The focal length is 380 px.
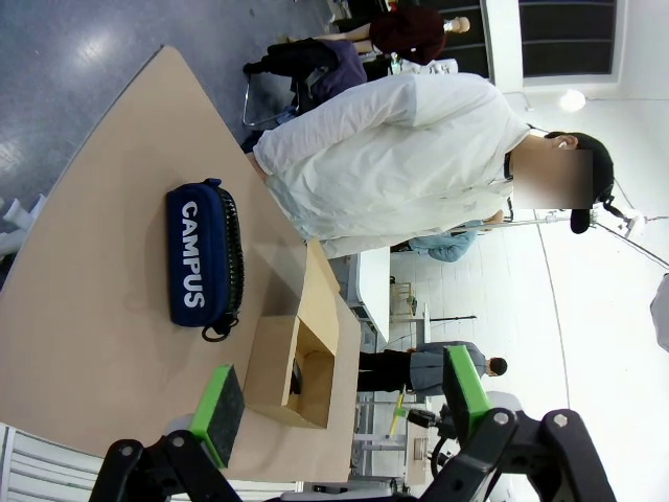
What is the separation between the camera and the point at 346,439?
1.165 meters

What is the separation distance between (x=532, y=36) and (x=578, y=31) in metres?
0.710

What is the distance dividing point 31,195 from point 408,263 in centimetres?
438.8

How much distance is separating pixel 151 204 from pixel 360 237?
701mm

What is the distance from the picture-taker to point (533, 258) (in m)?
4.342

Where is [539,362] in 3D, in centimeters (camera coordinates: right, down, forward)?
(238.0, 122.7, 385.3)

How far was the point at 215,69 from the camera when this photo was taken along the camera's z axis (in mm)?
2087

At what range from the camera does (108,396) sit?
0.380 m

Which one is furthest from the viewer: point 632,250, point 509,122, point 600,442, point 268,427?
point 632,250

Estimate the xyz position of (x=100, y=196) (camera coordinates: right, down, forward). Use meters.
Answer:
(-0.287, -0.074, 0.401)

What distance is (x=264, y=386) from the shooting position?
2.156 ft

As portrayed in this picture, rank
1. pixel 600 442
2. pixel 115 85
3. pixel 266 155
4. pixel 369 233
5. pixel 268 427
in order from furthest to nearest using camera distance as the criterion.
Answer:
pixel 600 442 → pixel 115 85 → pixel 369 233 → pixel 266 155 → pixel 268 427

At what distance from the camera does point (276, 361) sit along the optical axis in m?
0.680

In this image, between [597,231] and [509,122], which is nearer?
[509,122]

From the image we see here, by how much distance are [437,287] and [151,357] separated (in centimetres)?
445.2

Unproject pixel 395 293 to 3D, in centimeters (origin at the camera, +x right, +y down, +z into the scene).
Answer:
(69.9, 42.2, 431.4)

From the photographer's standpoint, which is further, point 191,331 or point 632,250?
point 632,250

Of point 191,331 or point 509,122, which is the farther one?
point 509,122

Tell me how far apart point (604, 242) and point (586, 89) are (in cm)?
228.4

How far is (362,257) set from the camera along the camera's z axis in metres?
1.539

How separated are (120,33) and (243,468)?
1787 millimetres

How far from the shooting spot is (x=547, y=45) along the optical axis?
158.95 inches

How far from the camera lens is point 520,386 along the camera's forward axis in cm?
382.4
